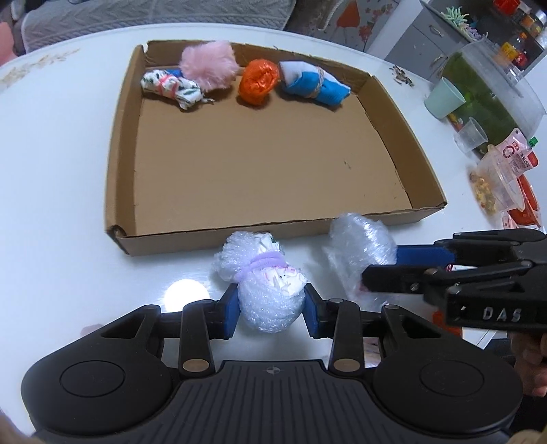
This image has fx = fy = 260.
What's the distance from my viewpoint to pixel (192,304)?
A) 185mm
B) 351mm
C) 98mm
C
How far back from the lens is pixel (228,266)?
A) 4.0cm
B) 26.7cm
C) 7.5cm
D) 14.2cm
D
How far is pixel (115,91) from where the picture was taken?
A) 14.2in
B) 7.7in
B
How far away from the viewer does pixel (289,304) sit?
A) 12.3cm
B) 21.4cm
A
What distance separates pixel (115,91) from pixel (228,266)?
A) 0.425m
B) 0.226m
B
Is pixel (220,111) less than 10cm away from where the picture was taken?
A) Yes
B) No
B
